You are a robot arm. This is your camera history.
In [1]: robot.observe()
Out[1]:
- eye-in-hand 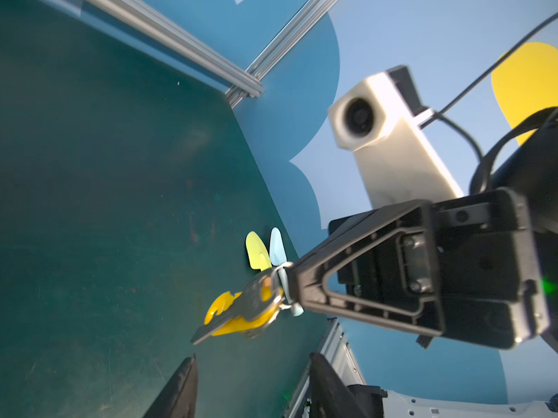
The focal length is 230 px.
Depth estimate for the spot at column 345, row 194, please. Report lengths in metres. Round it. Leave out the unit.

0.63

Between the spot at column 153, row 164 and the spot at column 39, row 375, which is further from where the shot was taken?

spot at column 153, row 164

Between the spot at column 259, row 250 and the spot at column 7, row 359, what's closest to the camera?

spot at column 7, row 359

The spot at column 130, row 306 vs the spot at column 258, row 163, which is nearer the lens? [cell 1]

spot at column 130, row 306

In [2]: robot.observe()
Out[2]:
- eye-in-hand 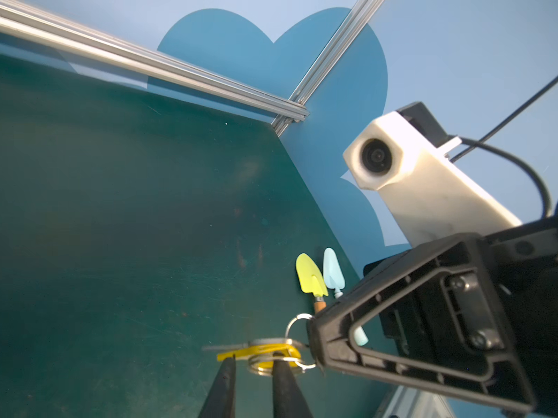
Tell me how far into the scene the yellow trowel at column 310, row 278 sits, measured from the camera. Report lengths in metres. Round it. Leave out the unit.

0.47

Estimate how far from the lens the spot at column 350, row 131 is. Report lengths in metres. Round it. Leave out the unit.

0.64

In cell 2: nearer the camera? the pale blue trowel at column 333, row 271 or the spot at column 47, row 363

spot at column 47, row 363

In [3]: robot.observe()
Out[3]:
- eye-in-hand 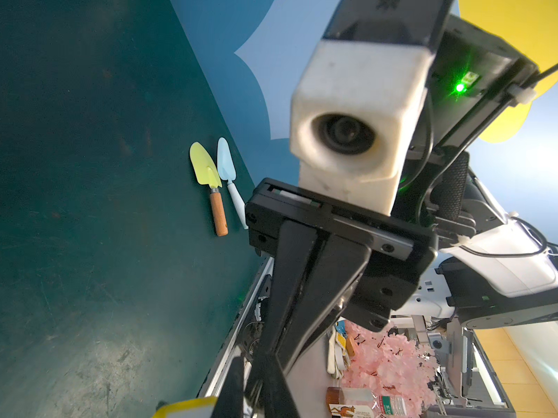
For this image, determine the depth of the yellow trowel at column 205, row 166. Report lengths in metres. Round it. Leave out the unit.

0.45

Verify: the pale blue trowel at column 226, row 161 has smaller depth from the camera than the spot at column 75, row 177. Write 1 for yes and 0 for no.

0

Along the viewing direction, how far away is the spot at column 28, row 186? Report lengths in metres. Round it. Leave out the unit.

0.21

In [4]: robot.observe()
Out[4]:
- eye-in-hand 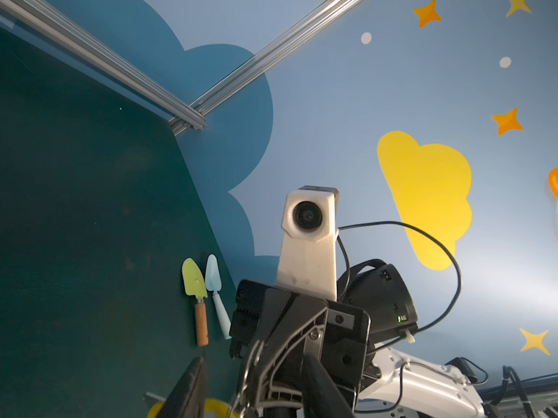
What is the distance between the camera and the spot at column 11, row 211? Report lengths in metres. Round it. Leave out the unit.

0.25

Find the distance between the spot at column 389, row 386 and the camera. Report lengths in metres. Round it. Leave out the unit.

0.30

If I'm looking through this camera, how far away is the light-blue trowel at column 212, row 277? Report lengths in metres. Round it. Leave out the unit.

0.56

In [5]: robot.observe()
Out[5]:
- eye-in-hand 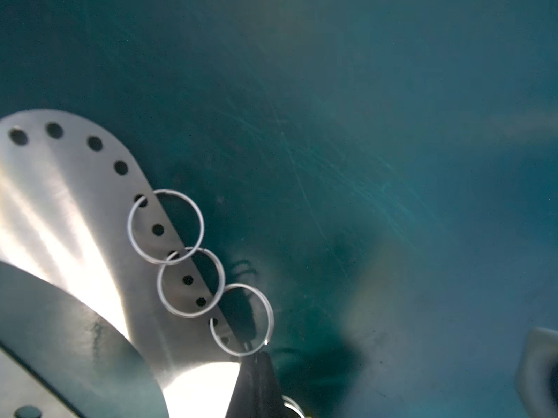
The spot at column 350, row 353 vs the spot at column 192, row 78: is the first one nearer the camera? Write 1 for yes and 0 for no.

0

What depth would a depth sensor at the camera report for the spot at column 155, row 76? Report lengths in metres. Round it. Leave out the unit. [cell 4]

0.55

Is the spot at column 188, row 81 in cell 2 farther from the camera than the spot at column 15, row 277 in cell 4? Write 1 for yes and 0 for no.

1

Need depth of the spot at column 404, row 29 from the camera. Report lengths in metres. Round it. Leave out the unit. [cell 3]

0.07

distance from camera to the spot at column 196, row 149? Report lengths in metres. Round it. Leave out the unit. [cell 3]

0.45

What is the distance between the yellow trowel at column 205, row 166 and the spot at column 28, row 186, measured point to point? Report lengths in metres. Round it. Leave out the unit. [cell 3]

0.27

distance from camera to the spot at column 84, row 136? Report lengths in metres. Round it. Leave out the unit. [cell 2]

0.33

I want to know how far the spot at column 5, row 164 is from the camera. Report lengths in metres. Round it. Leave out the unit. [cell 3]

0.19

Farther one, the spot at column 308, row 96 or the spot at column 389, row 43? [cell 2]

spot at column 308, row 96

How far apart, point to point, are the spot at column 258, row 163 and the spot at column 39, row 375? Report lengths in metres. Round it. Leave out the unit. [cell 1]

0.62

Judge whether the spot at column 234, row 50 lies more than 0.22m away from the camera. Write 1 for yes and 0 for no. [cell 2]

1

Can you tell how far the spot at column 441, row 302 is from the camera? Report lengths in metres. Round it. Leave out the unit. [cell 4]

0.63

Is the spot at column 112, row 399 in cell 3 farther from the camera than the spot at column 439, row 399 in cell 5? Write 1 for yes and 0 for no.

1

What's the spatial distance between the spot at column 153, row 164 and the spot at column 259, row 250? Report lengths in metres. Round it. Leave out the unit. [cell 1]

0.26

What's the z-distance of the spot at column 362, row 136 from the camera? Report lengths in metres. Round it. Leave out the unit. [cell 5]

0.10

